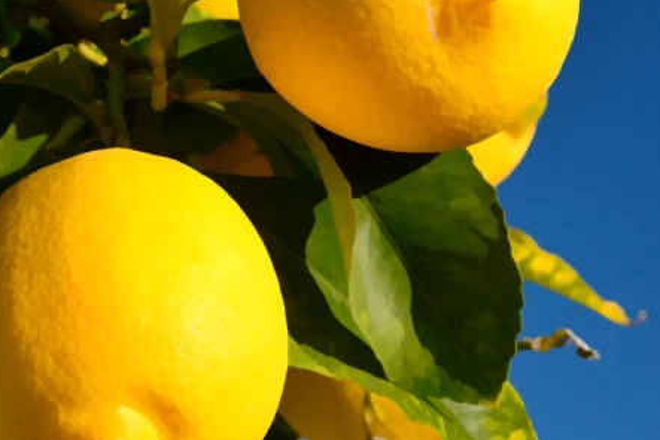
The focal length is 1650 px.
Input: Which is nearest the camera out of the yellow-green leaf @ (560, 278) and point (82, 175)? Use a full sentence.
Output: When the yellow-green leaf @ (560, 278) and point (82, 175) are compared by distance to the camera, the closer is point (82, 175).
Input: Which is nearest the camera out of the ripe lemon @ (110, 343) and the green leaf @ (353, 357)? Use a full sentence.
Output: When the ripe lemon @ (110, 343) and the green leaf @ (353, 357) are compared by distance to the camera, the closer is the ripe lemon.
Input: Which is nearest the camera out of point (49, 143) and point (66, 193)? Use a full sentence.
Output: When point (49, 143) and point (66, 193) are compared by distance to the camera, the closer is point (66, 193).
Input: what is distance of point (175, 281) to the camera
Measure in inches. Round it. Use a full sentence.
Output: Point (175, 281) is at a depth of 12 inches.
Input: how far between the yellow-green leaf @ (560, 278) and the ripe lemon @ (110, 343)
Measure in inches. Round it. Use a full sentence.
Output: The distance of the yellow-green leaf @ (560, 278) from the ripe lemon @ (110, 343) is about 7 inches.
